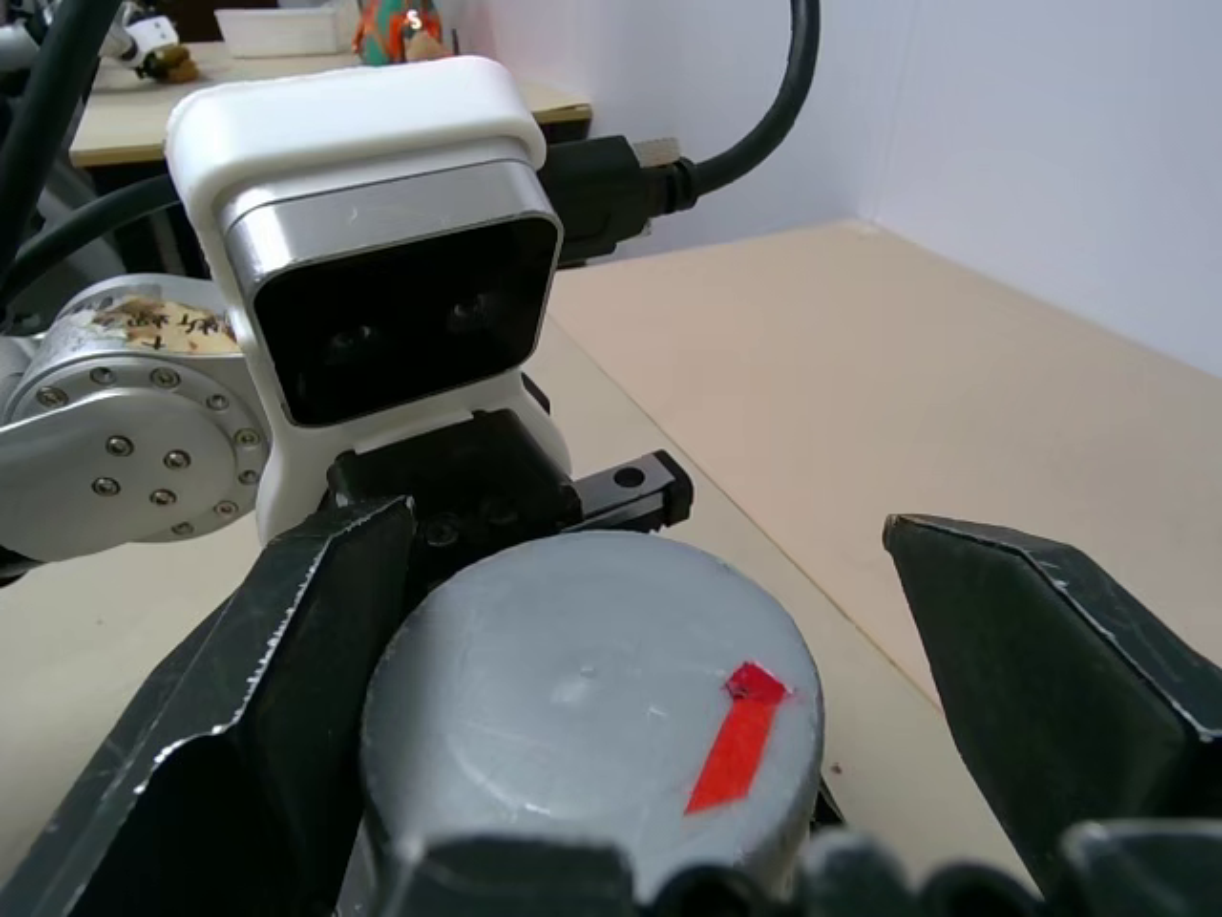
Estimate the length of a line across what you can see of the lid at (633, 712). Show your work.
Actual size ≈ 4.5 cm
Endpoints: (383, 659), (819, 753)
Apparent size = √((819 − 383)² + (753 − 659)²) = 446 px
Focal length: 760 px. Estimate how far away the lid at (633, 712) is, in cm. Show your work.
Depth = focal length × actual size ÷ apparent size = 760 × 4.5 ÷ 446 = 7.7 cm
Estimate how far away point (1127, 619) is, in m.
0.066
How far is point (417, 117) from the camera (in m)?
0.093
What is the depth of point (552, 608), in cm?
8.3
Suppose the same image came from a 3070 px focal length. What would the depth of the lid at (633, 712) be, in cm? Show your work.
Depth = focal length × actual size ÷ apparent size = 3070 × 4.5 ÷ 446 = 31.0 cm
